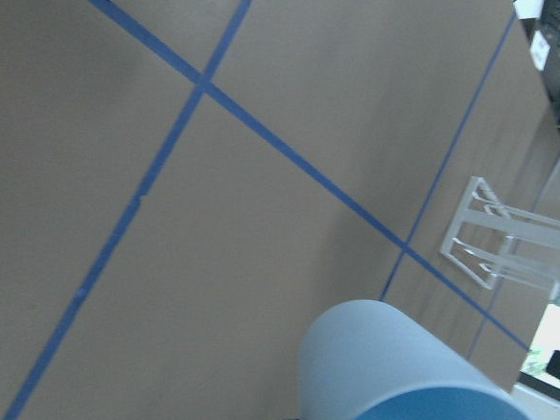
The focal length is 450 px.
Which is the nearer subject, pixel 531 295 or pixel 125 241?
pixel 125 241

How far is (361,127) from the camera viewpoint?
1.644 feet

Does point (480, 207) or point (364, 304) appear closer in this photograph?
point (364, 304)

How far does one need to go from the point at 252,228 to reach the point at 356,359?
284 mm

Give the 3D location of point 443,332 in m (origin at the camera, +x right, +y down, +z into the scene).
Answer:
(0.284, 0.212, 0.780)

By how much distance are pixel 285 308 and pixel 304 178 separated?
0.143 m

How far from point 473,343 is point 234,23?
0.792 metres

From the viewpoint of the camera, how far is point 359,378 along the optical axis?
0.463 ft

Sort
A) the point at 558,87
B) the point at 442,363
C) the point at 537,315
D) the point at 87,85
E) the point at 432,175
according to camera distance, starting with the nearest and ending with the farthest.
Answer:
1. the point at 442,363
2. the point at 87,85
3. the point at 432,175
4. the point at 558,87
5. the point at 537,315

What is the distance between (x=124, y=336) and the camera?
0.359 m

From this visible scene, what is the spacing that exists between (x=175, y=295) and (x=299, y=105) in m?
0.211

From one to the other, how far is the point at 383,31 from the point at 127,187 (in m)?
0.329

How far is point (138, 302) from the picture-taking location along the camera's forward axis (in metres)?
0.362

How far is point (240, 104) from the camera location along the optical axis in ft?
1.262

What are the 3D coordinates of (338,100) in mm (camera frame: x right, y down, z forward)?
(62, -115, 467)

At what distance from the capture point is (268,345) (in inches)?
18.90

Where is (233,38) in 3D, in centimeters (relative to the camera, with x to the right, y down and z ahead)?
(-3.8, -14.1, 36.6)

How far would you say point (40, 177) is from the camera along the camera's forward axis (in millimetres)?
291

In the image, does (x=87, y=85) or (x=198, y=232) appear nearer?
(x=87, y=85)

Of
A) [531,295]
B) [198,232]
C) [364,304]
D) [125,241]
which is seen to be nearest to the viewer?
[364,304]

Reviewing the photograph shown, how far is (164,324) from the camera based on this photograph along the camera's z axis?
38.3 cm

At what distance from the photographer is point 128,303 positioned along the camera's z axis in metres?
0.355

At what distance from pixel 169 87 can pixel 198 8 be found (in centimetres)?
6.5
